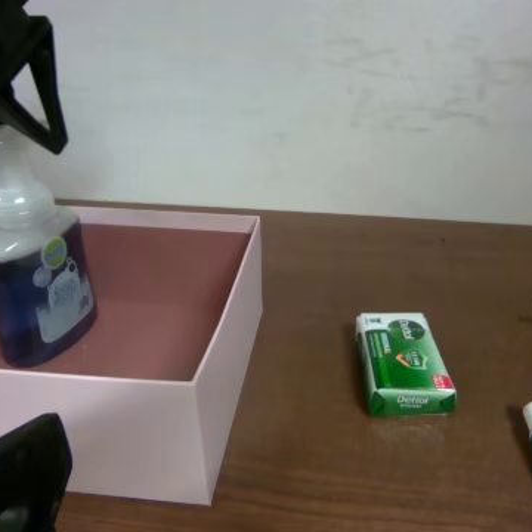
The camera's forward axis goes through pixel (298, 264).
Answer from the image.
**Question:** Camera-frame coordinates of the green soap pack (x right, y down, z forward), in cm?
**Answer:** (7.3, 7.8, 31.5)

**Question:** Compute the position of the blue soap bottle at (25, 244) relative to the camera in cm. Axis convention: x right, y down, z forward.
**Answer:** (-18.3, -1.3, 31.9)

